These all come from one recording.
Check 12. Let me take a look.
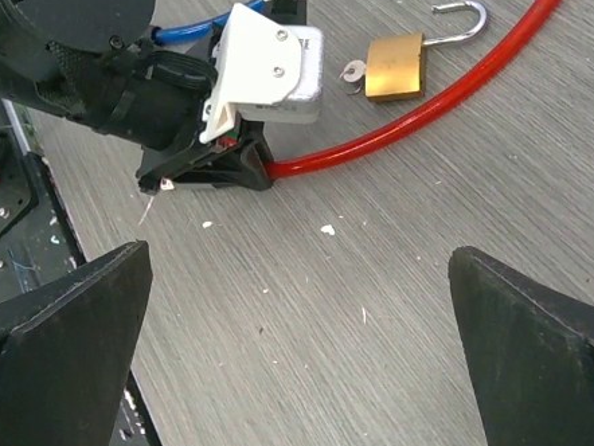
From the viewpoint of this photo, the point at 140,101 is 27.7 centimeters away.
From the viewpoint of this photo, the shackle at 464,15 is 36.5 centimeters away.
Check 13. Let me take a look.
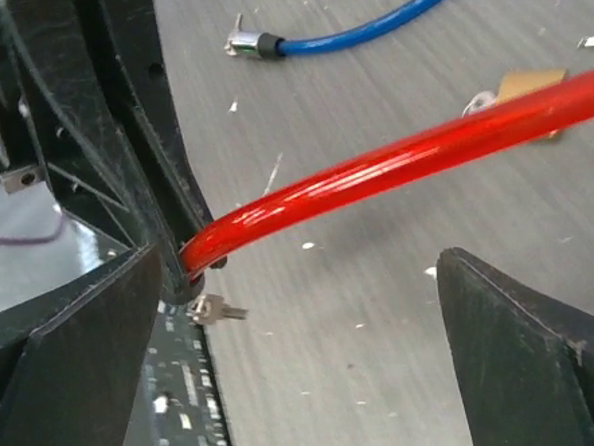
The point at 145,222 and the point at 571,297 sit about 23.5 centimeters from each other.
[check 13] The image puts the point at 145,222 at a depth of 20.0 centimeters.
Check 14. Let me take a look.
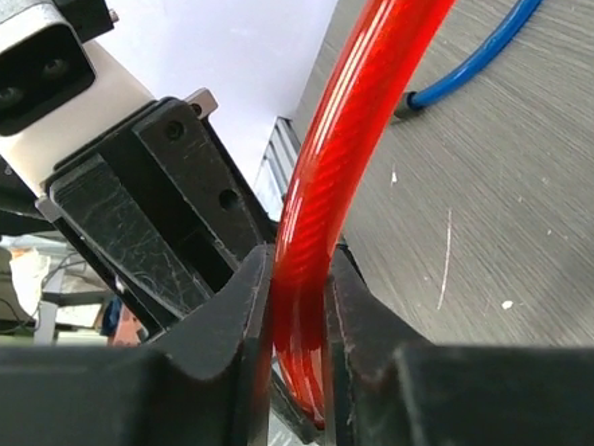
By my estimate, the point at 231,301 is 10.1 centimeters from the camera.
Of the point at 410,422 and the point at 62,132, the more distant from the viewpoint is the point at 62,132.
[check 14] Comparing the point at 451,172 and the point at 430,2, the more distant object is the point at 451,172.
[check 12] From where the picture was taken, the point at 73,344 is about 10.4 centimeters away.
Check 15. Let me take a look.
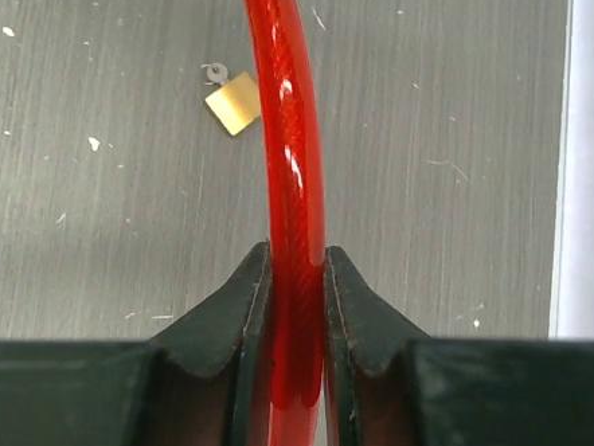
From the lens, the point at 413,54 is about 54.3 centimeters away.
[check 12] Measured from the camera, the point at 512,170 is 32.2 centimeters away.
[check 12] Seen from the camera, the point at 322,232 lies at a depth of 37.2 centimeters.
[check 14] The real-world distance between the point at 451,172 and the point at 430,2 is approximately 36.1 centimeters.
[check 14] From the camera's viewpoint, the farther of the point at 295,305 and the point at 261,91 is the point at 261,91.
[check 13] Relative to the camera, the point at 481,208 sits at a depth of 34.1 centimeters.
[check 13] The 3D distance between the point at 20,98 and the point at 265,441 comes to 28.2 centimeters.
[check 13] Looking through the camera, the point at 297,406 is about 37.4 centimeters away.
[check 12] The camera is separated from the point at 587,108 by 31.1 centimeters.
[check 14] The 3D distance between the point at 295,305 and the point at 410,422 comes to 8.2 centimeters.
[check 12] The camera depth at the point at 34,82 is 24.6 centimeters.
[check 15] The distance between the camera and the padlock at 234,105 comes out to 45.4 centimeters.
